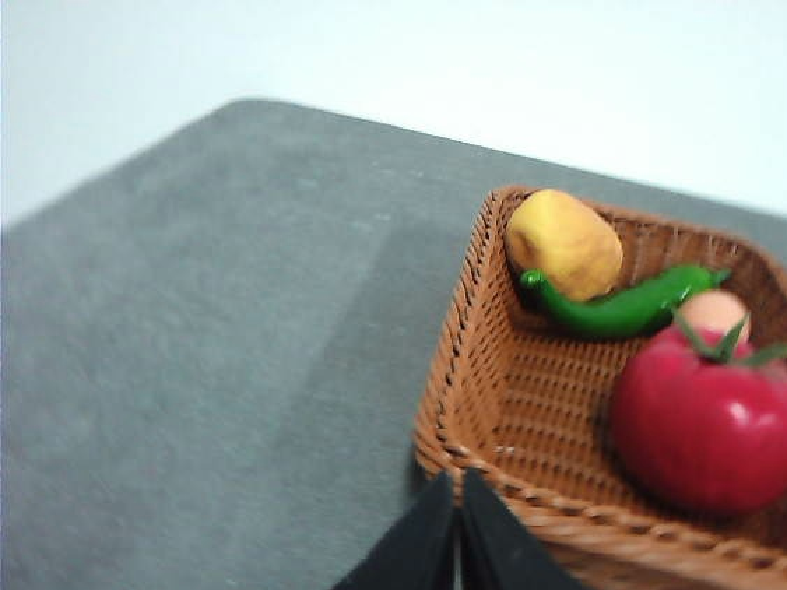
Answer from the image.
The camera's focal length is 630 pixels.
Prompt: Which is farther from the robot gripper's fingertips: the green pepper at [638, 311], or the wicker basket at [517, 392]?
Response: The green pepper

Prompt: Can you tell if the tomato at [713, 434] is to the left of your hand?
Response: No

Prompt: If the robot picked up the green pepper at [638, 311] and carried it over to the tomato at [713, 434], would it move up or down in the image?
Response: Down

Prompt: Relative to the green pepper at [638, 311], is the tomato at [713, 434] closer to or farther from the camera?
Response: Closer

